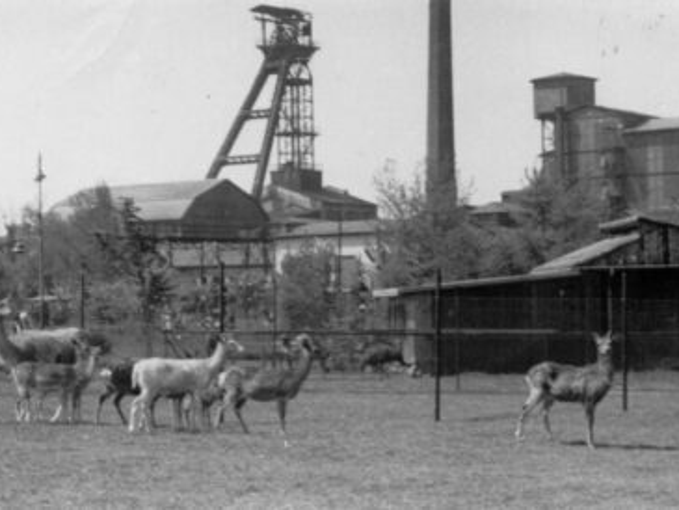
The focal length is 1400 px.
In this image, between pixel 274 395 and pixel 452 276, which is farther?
pixel 452 276

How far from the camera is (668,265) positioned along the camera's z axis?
147 feet

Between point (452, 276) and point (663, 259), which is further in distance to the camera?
point (452, 276)

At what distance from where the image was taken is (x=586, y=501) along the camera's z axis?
13.8 m

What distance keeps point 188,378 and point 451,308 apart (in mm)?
26248

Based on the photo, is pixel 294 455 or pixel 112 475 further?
pixel 294 455

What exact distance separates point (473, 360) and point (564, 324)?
3134 mm

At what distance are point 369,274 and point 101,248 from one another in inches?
579

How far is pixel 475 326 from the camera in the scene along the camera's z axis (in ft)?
151

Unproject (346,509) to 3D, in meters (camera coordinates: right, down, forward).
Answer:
(0.07, 2.35, 12.98)

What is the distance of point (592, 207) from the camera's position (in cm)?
7567

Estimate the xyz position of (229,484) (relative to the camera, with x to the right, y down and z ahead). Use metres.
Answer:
(-1.13, 2.38, 14.47)

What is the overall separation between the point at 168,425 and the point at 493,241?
4753 centimetres

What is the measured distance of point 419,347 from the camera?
159ft

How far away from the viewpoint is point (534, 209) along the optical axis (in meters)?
75.1

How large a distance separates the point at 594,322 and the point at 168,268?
3034cm

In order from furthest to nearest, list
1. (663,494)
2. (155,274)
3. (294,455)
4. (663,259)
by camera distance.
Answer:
(155,274) → (663,259) → (294,455) → (663,494)

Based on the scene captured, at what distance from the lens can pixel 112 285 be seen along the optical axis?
223ft

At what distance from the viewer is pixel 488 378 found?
4328 cm

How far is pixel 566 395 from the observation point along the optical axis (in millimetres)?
20179

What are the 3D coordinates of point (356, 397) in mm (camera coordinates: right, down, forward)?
(389, 3320, 32768)

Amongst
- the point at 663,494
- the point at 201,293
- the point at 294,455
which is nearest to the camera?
the point at 663,494

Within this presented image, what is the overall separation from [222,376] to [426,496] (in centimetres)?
759
